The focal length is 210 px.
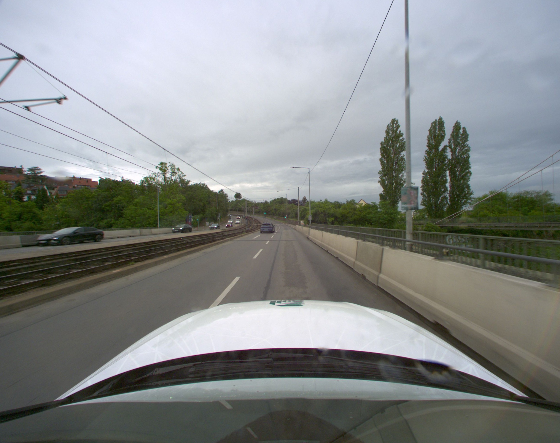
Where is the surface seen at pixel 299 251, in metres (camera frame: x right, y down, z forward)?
(0.83, 1.57, 10.79)

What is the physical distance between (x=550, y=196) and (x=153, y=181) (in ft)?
300

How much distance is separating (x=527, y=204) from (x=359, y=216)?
4659 cm

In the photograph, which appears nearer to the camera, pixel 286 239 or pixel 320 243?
pixel 320 243

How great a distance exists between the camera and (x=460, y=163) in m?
49.9

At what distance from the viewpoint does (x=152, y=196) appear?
5571 cm

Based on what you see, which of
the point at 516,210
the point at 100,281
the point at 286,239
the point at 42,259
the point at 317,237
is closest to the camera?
the point at 100,281

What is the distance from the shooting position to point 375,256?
17.4ft

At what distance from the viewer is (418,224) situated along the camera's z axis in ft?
146

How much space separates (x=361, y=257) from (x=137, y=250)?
12563 millimetres

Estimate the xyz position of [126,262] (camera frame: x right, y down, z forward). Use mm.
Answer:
(-6250, 1635, 8293)

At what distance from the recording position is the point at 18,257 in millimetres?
9959

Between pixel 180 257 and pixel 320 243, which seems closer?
pixel 180 257

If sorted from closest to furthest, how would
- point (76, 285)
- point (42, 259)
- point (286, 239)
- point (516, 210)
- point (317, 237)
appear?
point (76, 285) < point (42, 259) < point (317, 237) < point (286, 239) < point (516, 210)

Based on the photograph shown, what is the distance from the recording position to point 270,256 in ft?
29.8

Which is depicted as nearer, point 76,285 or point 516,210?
point 76,285

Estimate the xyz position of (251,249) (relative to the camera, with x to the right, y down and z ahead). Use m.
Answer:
(-1.76, 1.59, 11.37)

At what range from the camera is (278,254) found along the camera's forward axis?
31.2ft

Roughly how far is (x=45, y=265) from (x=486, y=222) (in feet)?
211

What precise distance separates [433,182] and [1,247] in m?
70.6

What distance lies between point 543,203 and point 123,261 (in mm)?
80211

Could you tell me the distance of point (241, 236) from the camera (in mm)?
21679

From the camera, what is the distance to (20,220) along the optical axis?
47806mm
